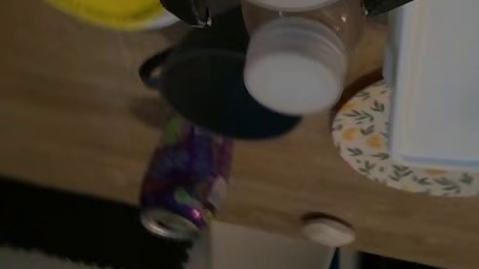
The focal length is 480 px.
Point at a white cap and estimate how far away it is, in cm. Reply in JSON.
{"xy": [296, 61], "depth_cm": 13.5}
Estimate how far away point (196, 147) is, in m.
0.360
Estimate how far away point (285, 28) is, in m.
0.138
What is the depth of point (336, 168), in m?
0.448
